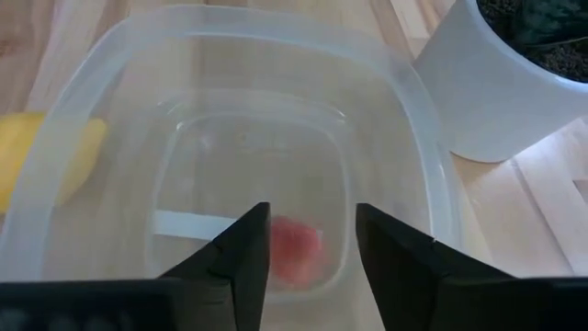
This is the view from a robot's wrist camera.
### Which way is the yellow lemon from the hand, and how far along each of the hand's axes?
124 millimetres left, then 28 millimetres up, then 25 millimetres forward

